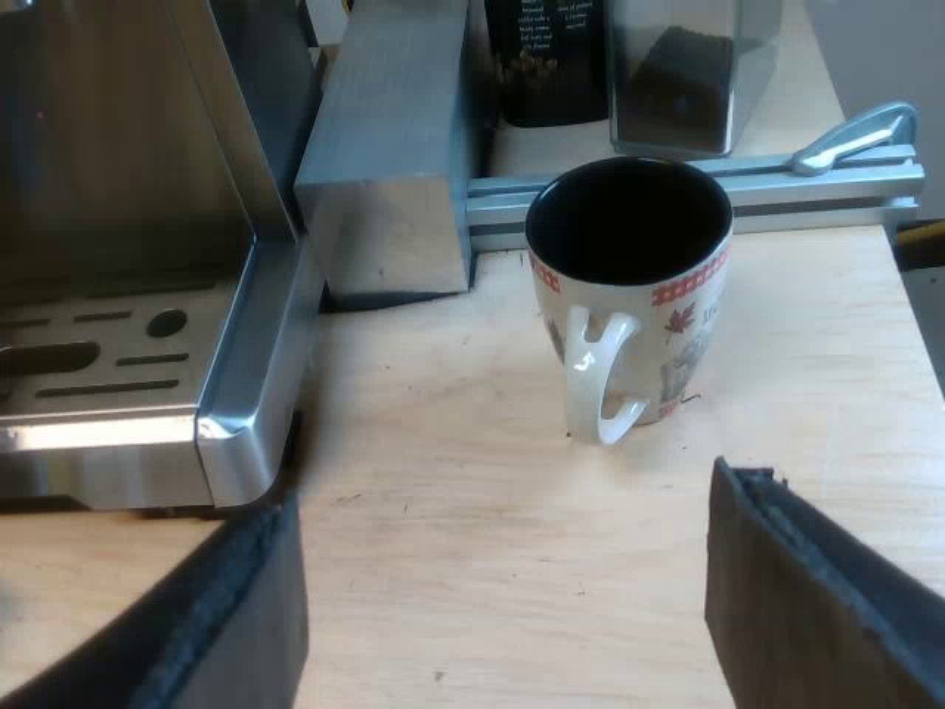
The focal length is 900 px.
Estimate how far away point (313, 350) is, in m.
0.485
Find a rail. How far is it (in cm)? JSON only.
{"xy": [812, 188], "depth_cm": 47.5}
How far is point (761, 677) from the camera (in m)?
0.104
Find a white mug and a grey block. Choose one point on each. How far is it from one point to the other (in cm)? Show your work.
White mug: pixel (632, 287), depth ~ 33.5 cm
Grey block: pixel (387, 148), depth ~ 46.1 cm
Difference in the image plane ~ 13.3 cm
Depth difference = 46.1 - 33.5 = 12.6 cm
Straight-line distance = sqrt(difference in the image plane**2 + depth difference**2) = sqrt(13.3**2 + 12.6**2) = 18.3 cm
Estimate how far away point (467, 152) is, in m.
0.512
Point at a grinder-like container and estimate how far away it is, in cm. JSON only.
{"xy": [675, 73], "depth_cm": 51.5}
